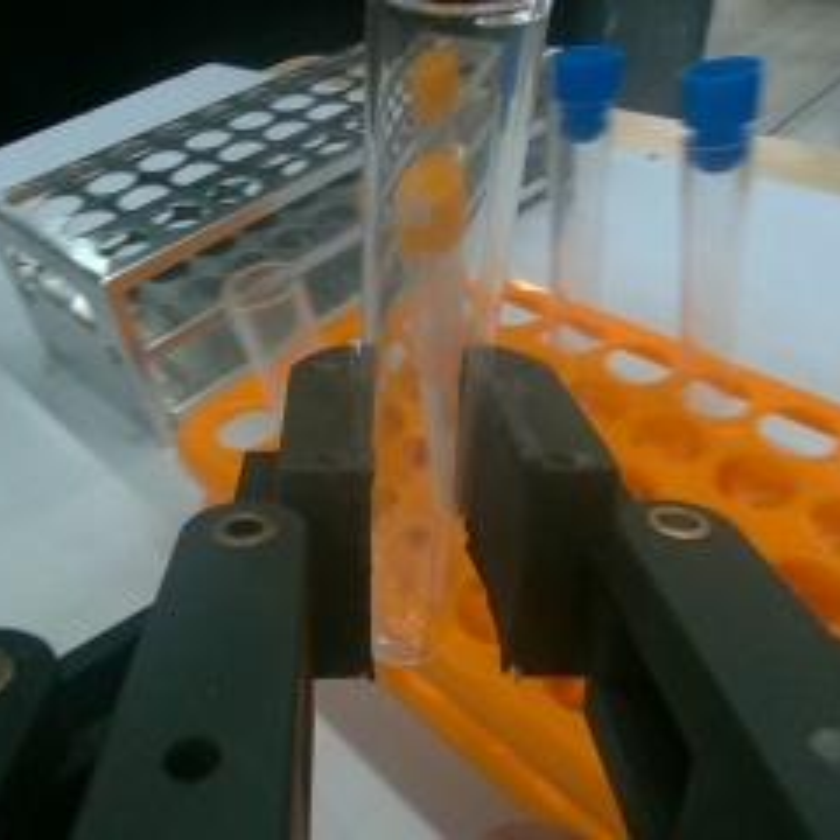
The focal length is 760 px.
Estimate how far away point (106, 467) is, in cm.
28.1
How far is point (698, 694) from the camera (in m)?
0.056
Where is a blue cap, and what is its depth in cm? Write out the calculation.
Pixel: (589, 64)
Endpoints: (588, 47), (588, 141)
Apparent size = 141 − 47 = 94 px
Actual size ≈ 2.2 cm
Depth = focal length × actual size ÷ apparent size = 760 × 2.2 ÷ 94 = 17.8 cm
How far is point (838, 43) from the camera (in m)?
2.423
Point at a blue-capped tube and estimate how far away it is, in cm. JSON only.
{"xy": [719, 82], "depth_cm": 15.3}
